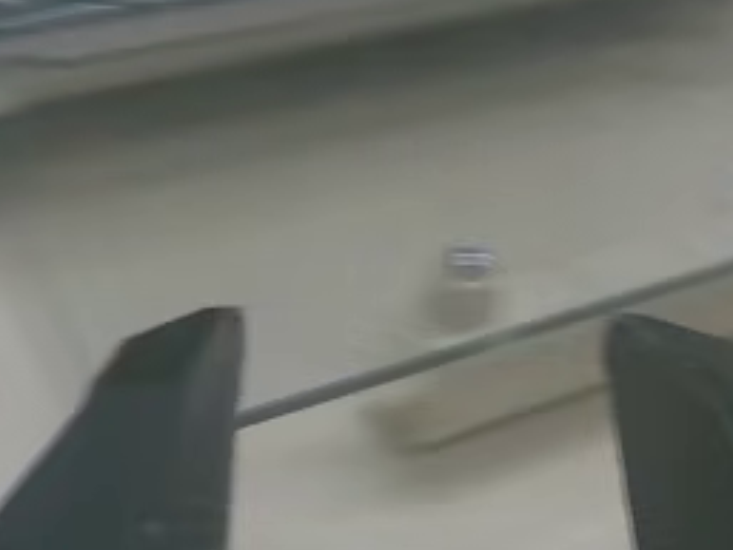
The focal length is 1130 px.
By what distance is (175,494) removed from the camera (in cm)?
6.9

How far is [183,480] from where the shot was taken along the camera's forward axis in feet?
0.24

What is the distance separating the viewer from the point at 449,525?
0.642 feet

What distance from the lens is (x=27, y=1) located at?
295mm

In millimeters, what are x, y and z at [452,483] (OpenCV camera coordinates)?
(15, 38, 203)

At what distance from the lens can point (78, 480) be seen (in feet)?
0.23

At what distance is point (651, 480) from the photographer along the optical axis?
89 millimetres

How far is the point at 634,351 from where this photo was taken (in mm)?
92

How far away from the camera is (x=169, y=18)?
28.4cm

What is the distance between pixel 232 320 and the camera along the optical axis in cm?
9.4
